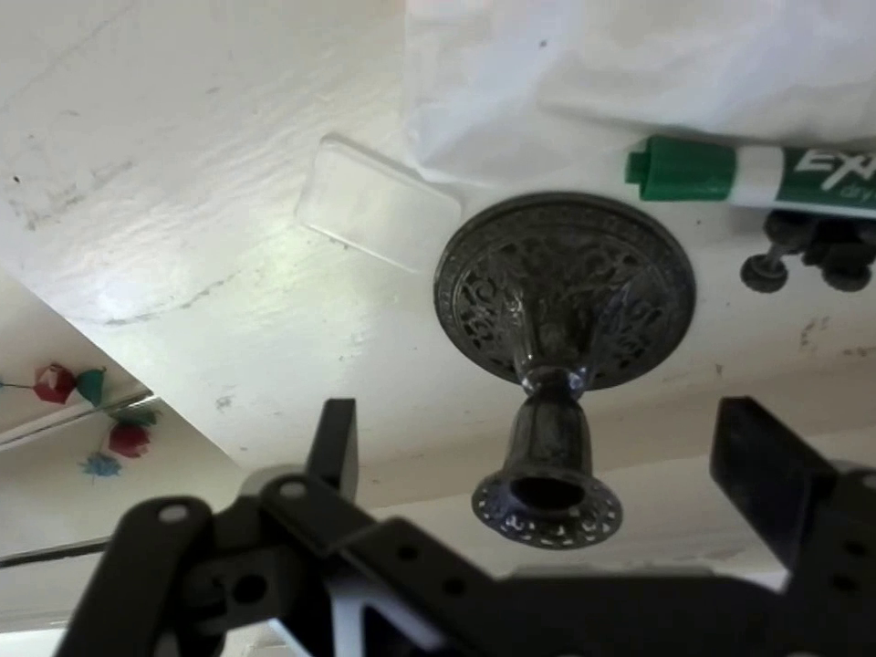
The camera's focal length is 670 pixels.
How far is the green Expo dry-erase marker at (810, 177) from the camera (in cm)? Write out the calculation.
True size ≈ 1.7 cm
Edge pixels: (808, 211), (813, 148)
Size in the image = sqrt((813 - 808)^2 + (211 - 148)^2) = 63 px
Depth = focal length * true size / size in the image = 670 * 1.7 / 63 = 18.1 cm
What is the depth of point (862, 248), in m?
0.197
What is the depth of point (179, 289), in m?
0.289
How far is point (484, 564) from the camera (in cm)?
31.2
